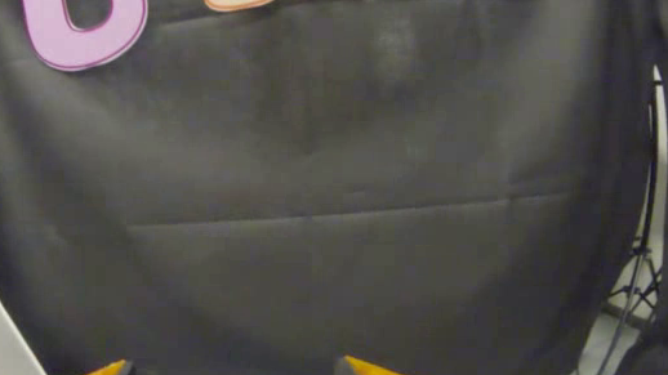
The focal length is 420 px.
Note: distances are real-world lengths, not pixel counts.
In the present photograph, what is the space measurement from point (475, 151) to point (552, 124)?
0.164 metres

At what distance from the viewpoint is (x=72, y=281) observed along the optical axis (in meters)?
0.601

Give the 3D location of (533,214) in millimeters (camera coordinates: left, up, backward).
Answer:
(-347, -52, -652)

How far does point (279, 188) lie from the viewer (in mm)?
601

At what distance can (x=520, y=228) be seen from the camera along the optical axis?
25.78 inches

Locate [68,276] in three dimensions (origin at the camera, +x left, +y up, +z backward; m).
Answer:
(0.450, -0.184, -0.599)

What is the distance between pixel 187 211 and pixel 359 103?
314 mm

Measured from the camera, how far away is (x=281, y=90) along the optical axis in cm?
57.9

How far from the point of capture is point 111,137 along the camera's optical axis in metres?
0.566

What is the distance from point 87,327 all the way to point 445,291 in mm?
639

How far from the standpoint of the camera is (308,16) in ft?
1.845

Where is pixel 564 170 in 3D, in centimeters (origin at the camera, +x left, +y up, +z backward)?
(-41.0, 3.1, -64.6)

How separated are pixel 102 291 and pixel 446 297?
58.6cm

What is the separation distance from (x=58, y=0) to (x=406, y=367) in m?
0.968

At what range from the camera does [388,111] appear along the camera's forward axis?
23.52 inches

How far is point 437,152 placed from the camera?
0.615 meters

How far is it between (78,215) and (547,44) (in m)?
0.857

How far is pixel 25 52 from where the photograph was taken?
0.532m
